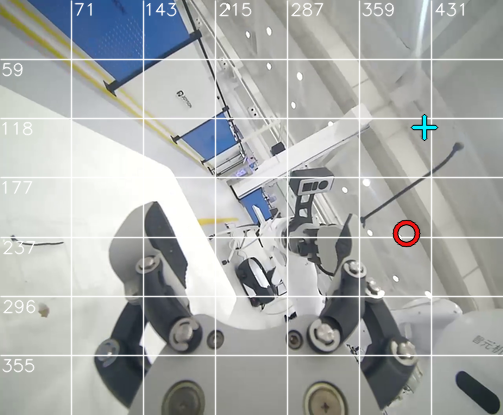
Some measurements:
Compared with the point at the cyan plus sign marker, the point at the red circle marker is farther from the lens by 0.8 m.
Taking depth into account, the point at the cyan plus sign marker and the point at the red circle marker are 2.7 m apart.
